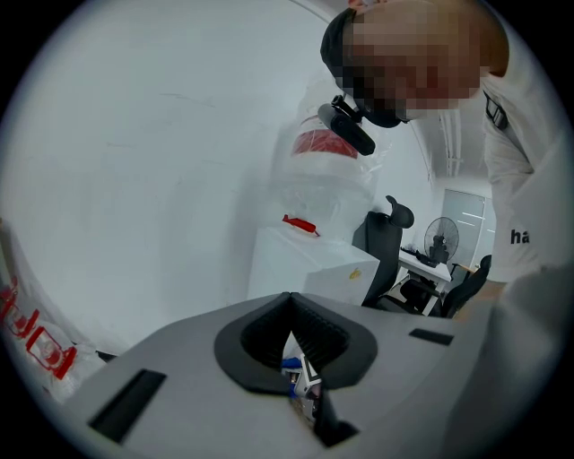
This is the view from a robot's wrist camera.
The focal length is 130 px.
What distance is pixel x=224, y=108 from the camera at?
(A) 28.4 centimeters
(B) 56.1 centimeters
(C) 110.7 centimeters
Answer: A
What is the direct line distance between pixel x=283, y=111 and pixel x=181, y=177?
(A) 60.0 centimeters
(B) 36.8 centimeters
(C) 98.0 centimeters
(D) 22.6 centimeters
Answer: B
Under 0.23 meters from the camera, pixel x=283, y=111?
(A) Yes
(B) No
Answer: B
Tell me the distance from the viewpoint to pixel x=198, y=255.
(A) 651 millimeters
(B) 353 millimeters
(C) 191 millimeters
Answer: B
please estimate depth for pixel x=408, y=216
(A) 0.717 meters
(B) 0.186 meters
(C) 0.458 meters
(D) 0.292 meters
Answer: A
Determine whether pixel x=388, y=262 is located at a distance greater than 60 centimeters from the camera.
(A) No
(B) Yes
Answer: B
